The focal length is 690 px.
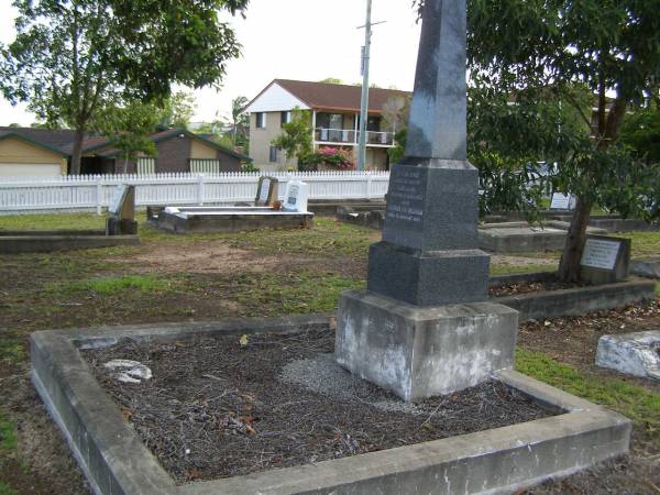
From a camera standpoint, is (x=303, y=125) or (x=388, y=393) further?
(x=303, y=125)

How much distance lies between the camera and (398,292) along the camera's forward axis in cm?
489

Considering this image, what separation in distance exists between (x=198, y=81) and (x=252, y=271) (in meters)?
3.55

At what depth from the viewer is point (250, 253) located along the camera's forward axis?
483 inches

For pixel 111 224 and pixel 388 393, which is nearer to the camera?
pixel 388 393

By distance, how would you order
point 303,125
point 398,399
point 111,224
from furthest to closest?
point 303,125, point 111,224, point 398,399

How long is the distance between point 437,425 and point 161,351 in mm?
2293

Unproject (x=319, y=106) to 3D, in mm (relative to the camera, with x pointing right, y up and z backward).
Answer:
(-691, 9344, -45312)

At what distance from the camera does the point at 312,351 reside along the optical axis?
5.56 metres

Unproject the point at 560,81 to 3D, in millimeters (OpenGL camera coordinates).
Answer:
(2716, 1951, -8078)

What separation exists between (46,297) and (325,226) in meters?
9.60

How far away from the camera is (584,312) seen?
8141mm

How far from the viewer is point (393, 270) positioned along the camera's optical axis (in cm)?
495

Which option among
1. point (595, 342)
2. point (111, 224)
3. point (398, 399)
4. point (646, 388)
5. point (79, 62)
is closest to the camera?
point (398, 399)

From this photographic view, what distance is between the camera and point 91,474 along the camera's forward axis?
3656 millimetres

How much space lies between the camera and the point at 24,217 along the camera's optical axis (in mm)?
18031

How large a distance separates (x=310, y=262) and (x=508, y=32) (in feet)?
17.7

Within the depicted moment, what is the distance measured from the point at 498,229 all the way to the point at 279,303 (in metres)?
7.41

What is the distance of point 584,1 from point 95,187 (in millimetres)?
15768

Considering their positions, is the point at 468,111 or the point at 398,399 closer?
the point at 398,399

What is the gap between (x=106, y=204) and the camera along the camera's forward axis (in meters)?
19.6

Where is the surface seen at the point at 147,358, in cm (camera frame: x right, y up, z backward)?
(-138, -84, -520)

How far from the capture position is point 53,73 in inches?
766
